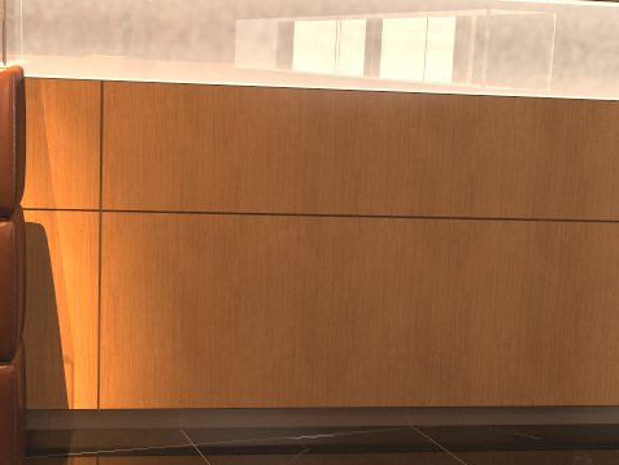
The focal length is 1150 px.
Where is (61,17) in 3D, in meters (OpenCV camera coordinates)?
(-0.96, -0.83, 4.47)

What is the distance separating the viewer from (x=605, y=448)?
4.87 metres

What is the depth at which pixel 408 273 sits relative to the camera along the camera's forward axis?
4.88 m

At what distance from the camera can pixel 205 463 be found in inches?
176

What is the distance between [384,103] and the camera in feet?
15.6

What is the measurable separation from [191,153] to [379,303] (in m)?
1.02

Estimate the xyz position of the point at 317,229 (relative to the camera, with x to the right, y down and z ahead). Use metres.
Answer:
(0.03, -0.01, 4.78)

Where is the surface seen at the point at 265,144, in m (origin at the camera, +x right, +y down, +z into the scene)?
(-0.18, -0.35, 4.69)

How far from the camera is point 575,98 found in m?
4.90

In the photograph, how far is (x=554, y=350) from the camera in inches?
199

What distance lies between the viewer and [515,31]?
189 inches

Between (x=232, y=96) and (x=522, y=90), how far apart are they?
3.98ft

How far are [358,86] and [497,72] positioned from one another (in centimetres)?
59

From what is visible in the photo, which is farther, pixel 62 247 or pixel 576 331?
pixel 576 331

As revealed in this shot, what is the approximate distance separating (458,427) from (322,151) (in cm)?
137

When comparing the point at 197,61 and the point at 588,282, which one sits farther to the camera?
the point at 588,282

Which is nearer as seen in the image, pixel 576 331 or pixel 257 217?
pixel 257 217

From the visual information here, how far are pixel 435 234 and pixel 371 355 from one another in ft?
1.91

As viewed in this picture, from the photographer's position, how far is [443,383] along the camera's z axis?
4989 millimetres

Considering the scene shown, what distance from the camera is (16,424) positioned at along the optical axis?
388 centimetres

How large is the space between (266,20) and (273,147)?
50 centimetres
